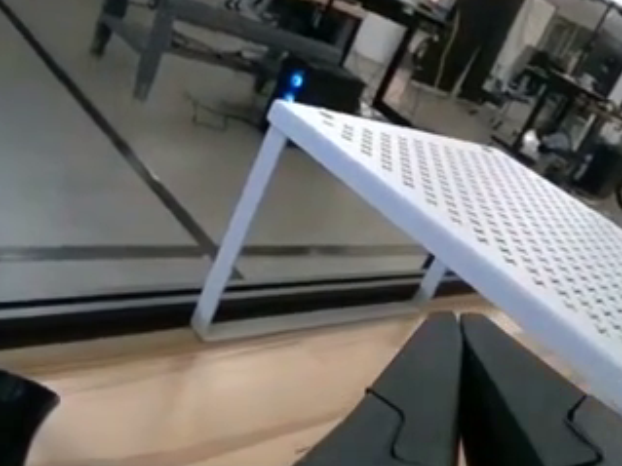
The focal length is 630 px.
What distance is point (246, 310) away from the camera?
18.03 inches

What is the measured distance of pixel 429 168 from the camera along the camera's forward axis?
34.4 cm

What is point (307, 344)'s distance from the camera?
1.508 feet

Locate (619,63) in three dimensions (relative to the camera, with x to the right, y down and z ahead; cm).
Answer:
(189.9, -105.3, 366.4)

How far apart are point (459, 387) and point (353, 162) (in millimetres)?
239

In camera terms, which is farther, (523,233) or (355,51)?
(355,51)

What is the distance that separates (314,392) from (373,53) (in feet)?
11.870

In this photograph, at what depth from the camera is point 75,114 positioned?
113.97 inches

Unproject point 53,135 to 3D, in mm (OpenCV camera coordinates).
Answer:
(-981, -378, 2622)

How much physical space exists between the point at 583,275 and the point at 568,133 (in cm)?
392.0

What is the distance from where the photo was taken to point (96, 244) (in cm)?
206.3

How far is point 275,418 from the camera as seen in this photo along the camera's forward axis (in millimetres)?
375

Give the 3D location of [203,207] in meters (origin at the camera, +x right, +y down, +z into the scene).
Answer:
(-0.402, -0.098, 2.542)

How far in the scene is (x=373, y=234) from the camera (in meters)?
2.865

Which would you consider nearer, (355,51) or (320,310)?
(320,310)

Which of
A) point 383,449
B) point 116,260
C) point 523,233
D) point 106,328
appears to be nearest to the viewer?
point 383,449

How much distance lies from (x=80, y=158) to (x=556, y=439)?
2651 millimetres

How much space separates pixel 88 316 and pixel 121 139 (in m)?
2.576

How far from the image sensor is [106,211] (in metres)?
2.264

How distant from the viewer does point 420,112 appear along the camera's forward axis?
3.804 m

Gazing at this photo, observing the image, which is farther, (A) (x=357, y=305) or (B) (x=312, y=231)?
(B) (x=312, y=231)

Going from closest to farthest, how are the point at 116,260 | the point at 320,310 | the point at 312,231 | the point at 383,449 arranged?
the point at 383,449, the point at 320,310, the point at 116,260, the point at 312,231

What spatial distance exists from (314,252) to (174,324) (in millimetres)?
2098
